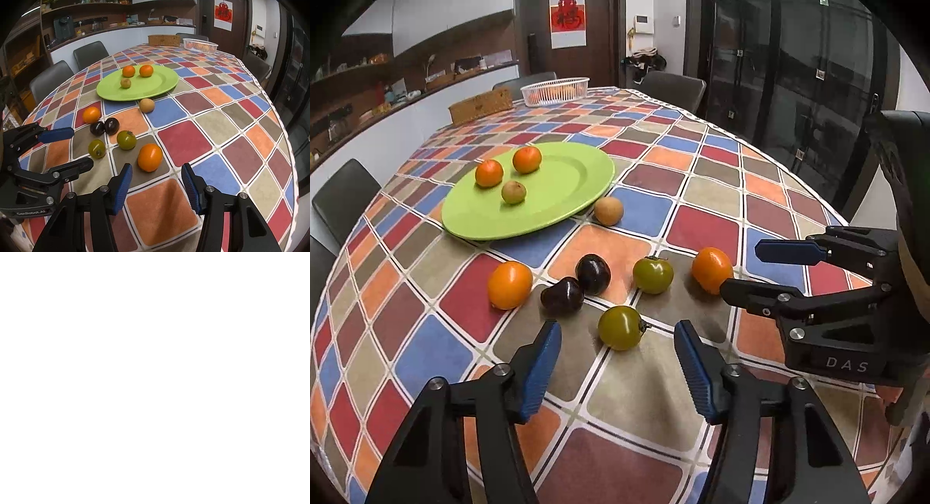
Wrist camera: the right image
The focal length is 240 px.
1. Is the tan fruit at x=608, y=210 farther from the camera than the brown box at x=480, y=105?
No.
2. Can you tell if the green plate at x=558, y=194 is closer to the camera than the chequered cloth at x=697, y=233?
No.
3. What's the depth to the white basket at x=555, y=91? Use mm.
It's roughly 634 mm from the lens.
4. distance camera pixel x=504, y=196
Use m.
Somewhere near 0.223 m.
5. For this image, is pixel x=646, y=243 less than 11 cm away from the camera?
No.
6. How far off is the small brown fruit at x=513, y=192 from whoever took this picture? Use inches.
Its depth is about 8.8 in.
